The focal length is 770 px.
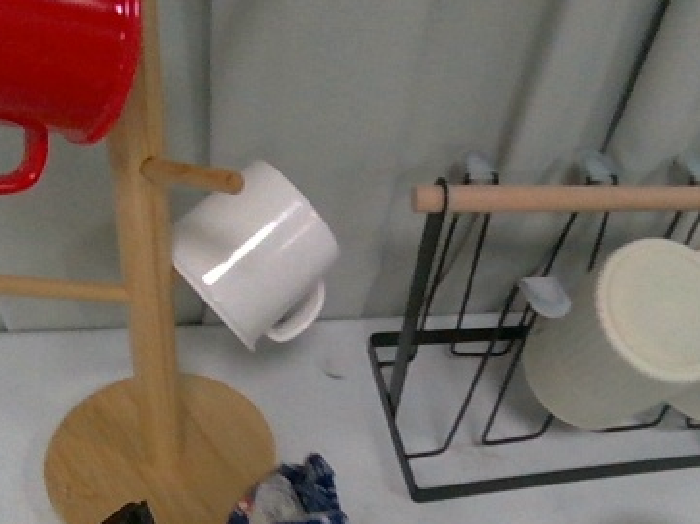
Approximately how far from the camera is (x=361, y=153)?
1.407 ft

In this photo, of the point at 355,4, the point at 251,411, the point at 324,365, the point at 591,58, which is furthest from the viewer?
the point at 324,365

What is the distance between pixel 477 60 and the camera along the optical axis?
1.353ft

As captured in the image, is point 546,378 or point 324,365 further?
point 324,365

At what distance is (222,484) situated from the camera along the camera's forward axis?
1.387ft

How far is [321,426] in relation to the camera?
47.8 centimetres

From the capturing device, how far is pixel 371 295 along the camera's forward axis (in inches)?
21.00

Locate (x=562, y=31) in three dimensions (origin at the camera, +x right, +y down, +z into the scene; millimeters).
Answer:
(106, -114, 393)

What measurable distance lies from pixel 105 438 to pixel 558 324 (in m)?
0.259

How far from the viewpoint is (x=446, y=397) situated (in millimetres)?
506

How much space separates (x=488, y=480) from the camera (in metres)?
0.452

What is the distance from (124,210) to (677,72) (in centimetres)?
30.6

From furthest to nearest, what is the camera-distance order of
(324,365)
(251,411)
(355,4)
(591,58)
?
(324,365)
(251,411)
(591,58)
(355,4)

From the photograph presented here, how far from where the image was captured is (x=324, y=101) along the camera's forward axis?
1.306ft

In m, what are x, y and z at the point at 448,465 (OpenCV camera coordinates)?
(0.060, 0.125, 0.461)

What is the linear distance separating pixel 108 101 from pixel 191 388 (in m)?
0.254

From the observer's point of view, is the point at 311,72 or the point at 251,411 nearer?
the point at 311,72

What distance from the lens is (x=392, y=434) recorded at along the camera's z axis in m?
0.476

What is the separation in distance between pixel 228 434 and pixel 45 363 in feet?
0.434

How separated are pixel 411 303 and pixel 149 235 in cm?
16.2

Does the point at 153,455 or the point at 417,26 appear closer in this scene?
the point at 417,26

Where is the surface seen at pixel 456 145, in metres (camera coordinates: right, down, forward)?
(0.061, -0.066, 0.449)

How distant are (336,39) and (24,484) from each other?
11.42 inches
